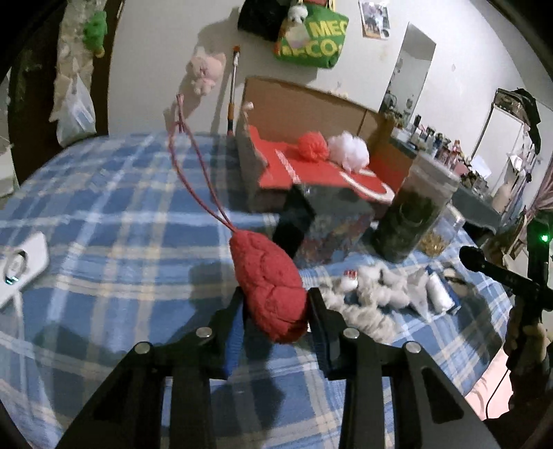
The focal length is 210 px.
How far does the camera sit from the point at (237, 375) (centimeters)?

Looks like 10.7 centimeters.

Where along the depth axis is the point at (148, 201), counting from the camera (centimeters)?

It's about 20.0 centimeters away.

From the camera, how far is the point at (397, 333) (centimeters)?

That's 15.3 centimeters.

How much farther away does the point at (335, 306) sit than the point at (172, 361) (centimeters)?

By about 7.4 centimeters.

Give me the range from the camera to the point at (153, 341). [centimeters]

I'd say 10.9 centimeters.

